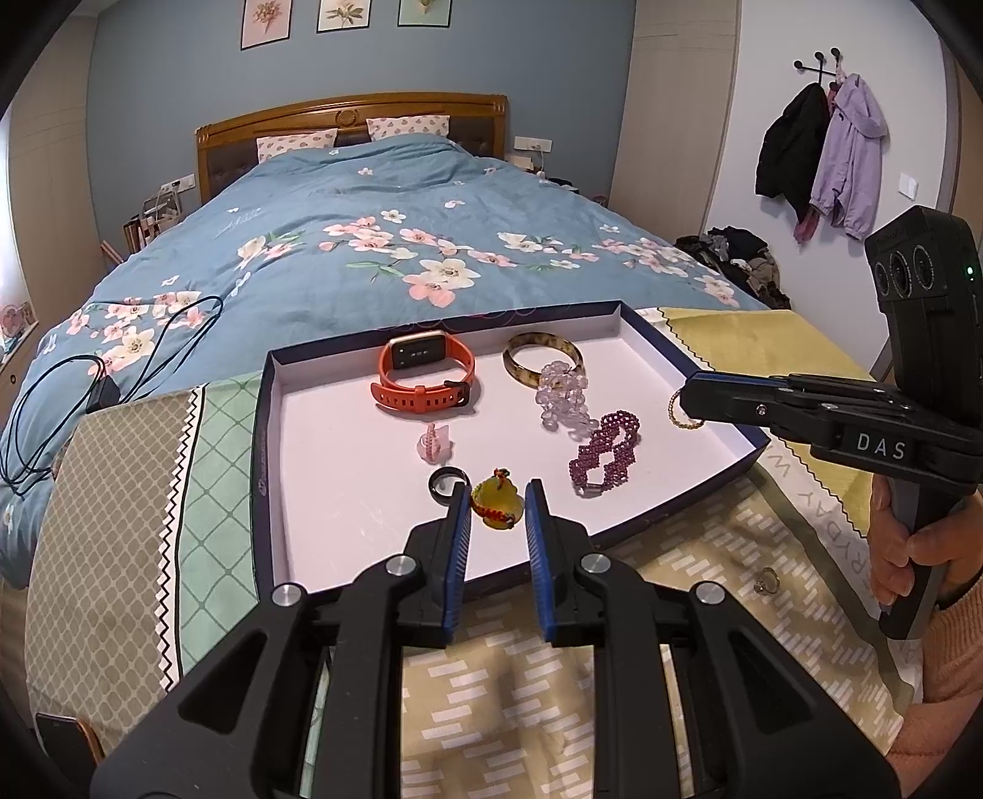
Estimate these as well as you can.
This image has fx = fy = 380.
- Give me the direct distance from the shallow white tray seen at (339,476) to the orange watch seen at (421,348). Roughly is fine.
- 11 centimetres
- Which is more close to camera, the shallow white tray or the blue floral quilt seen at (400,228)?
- the shallow white tray
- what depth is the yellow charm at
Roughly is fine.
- 12 centimetres
